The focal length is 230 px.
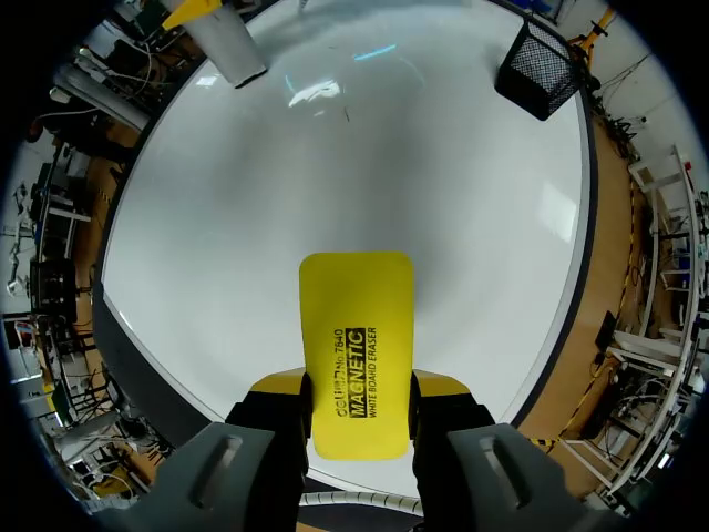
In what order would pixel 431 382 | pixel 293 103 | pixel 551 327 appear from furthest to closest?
pixel 293 103, pixel 551 327, pixel 431 382

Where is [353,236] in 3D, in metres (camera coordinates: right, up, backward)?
(-0.005, 0.026, -0.177)

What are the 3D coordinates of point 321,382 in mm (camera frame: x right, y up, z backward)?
(-16, -47, -90)

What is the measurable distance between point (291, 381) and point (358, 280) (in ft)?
0.164

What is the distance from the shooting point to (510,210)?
168 mm

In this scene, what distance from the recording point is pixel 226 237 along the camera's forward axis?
185 mm

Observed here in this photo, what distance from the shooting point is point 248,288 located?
182 mm

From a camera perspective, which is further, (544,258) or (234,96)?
(234,96)

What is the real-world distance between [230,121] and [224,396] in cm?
29.2

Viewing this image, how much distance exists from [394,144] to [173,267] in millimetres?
250

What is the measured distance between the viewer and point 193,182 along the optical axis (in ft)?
0.623

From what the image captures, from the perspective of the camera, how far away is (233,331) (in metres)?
0.183

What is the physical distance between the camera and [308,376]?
3.62 inches

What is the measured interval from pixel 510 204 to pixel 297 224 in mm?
183

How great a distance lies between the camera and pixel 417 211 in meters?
0.174

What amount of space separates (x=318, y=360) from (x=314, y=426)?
3.5cm

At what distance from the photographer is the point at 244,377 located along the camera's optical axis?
182 millimetres

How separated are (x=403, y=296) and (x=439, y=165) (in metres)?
0.135

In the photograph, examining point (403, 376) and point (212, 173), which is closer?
point (403, 376)

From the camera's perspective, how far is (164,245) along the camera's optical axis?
191 mm

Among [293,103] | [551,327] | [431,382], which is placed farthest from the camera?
[293,103]

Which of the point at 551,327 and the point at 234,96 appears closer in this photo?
the point at 551,327

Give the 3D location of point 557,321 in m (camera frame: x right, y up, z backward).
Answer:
(0.191, -0.049, -0.162)
